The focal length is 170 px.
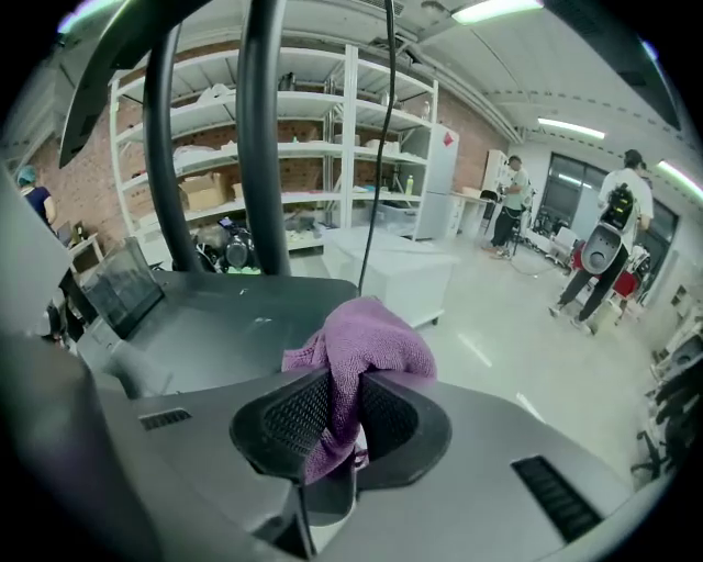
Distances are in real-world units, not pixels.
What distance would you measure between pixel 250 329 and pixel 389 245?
971mm

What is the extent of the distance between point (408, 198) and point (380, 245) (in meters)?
1.156

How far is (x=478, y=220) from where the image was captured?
8.842 feet

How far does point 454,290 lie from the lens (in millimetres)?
1304

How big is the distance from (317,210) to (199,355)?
7.275 ft

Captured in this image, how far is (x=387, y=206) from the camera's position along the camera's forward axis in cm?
176.3

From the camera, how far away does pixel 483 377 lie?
666mm

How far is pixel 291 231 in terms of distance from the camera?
5.298ft

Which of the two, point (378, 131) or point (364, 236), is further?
point (378, 131)

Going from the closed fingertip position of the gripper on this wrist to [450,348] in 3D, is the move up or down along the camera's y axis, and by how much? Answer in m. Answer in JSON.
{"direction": "down", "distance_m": 0.323}

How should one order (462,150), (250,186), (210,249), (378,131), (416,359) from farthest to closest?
(462,150)
(378,131)
(210,249)
(250,186)
(416,359)

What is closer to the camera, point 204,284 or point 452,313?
point 204,284

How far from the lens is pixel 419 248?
94.2 cm

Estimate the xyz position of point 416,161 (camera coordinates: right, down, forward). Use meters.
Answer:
(0.761, -1.342, 1.524)

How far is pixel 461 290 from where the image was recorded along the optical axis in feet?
4.298

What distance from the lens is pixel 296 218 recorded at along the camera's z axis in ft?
5.916

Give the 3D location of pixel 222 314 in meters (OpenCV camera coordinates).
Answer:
(-0.147, 0.037, 0.167)

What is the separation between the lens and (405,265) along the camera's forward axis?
2.401 feet

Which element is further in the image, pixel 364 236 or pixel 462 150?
pixel 462 150

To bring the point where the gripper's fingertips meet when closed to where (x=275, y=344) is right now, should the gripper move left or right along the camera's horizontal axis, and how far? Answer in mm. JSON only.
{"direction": "left", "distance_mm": 63}

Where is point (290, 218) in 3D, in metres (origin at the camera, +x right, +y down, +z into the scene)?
(-0.682, -0.764, 1.849)

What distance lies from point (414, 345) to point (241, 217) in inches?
83.11

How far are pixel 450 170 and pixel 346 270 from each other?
212.1 centimetres

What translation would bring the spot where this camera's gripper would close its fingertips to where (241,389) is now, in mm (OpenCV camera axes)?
(-41, -5, -47)

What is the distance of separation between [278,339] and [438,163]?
2463 millimetres

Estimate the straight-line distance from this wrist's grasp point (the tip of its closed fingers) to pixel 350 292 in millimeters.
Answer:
111

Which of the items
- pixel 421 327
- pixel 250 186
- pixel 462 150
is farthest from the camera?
pixel 462 150
